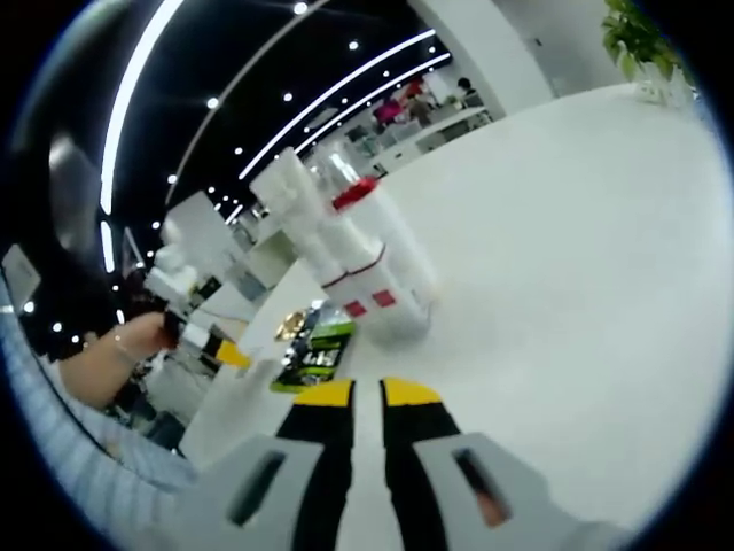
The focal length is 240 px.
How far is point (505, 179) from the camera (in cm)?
32.5
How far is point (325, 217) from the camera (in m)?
0.185
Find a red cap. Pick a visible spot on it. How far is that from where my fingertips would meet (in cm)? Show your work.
Where the fingertips would meet: pixel (388, 370), depth ≈ 12.8 cm
Red cap: pixel (365, 184), depth ≈ 17.0 cm
Ahead = object depth - fingertip depth = 17.0 - 12.8 = 4.2 cm
Right of the fingertips ≈ -1.4 cm
Down from the fingertips ≈ -12.1 cm
Straight-line distance = √(ahead² + right² + down²) = √(4.2² + (-1.4)² + (-12.1)²) = 12.9 cm
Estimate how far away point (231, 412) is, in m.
0.272
